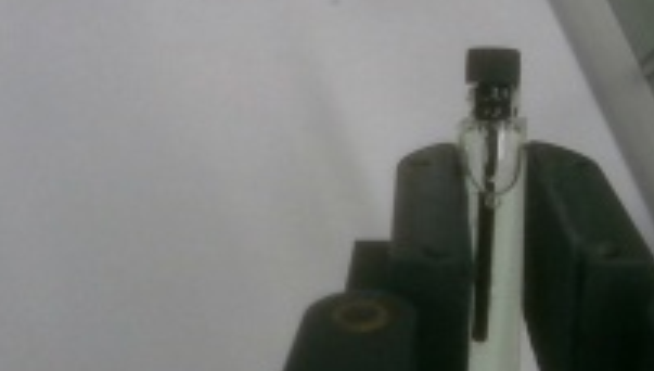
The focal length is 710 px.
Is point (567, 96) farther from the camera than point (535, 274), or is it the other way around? point (567, 96)
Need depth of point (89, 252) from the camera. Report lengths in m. approximately 0.185 meters
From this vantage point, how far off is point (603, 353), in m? approximately 0.070 meters
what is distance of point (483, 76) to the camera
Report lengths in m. approximately 0.082 meters
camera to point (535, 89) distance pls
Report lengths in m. approximately 0.179 meters
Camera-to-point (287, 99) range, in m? approximately 0.184 meters
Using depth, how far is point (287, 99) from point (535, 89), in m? approximately 0.064 meters
